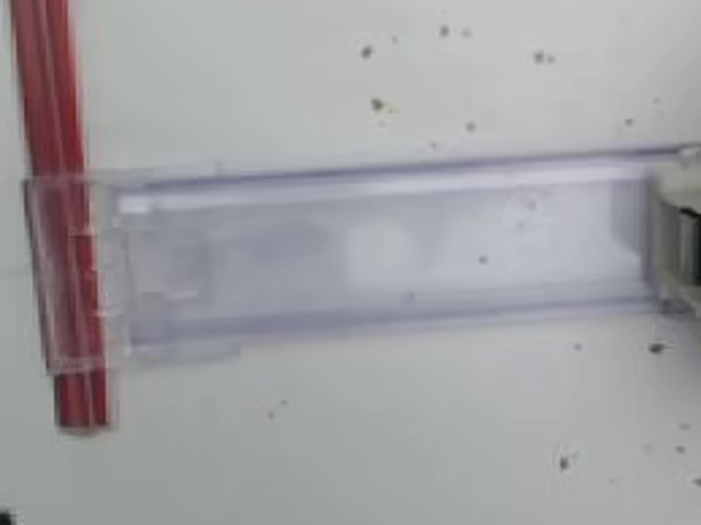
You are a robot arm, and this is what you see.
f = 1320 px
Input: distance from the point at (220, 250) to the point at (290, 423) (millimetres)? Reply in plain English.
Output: Measured in 3D, the distance from the point at (220, 250) to the point at (290, 423) is 39 mm.
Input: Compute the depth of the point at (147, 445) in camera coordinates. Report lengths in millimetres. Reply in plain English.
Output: From where the picture was taken, the point at (147, 445) is about 273 mm away.
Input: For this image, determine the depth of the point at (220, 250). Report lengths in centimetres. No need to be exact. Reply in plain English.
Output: The camera is separated from the point at (220, 250) by 26 cm.
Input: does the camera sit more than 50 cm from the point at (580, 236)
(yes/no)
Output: No
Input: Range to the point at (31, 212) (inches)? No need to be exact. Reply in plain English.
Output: The depth of the point at (31, 212) is 10 in.
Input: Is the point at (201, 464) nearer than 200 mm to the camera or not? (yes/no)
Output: No
